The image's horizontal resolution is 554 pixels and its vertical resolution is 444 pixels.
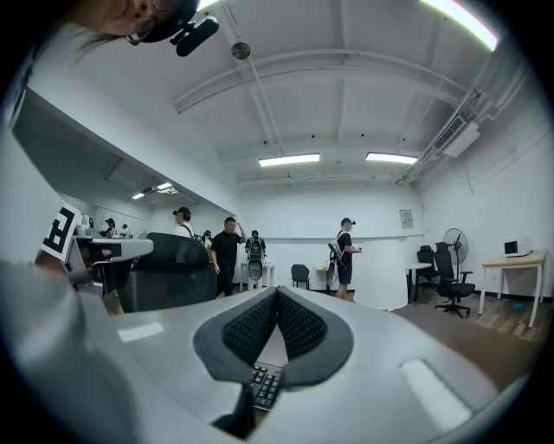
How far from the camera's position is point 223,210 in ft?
11.702

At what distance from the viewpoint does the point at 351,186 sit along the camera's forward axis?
141.55 inches

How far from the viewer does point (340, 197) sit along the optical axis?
11.877ft

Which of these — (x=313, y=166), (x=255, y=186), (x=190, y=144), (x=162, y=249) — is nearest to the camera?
(x=162, y=249)

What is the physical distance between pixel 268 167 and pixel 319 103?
2149 millimetres

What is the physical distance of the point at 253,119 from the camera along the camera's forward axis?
220.2cm

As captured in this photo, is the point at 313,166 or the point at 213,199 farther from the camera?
the point at 313,166

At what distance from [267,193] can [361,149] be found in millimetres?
2894

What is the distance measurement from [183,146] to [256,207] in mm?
2670

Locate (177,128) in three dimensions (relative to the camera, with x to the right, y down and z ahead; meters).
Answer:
(-1.852, -1.738, 1.761)

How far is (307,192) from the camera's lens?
3878mm

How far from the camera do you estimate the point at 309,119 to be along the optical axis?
7.044ft

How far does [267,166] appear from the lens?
3593mm

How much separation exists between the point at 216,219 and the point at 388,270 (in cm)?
479.4

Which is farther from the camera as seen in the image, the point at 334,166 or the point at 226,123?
the point at 334,166

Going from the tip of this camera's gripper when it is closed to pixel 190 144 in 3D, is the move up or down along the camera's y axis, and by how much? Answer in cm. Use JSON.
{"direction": "up", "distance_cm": 164.5}

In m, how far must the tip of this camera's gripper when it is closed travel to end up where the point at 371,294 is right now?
0.329

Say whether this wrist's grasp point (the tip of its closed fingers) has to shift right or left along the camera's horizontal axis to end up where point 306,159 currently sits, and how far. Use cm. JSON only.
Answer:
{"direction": "right", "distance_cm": 61.4}

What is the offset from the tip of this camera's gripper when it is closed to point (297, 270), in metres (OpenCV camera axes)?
(0.517, 1.133, 3.007)

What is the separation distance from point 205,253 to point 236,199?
11.899 ft

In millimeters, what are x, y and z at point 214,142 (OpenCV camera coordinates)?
(-1533, -1954, 2737)

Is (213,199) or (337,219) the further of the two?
(337,219)

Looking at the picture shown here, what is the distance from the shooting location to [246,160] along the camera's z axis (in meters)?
3.062

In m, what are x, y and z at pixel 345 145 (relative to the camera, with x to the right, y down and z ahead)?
(1.515, -1.691, 2.430)

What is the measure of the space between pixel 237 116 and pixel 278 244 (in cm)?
338.7

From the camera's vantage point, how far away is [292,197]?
13.002 ft

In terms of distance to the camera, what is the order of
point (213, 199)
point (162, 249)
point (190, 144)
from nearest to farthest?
point (162, 249) → point (190, 144) → point (213, 199)
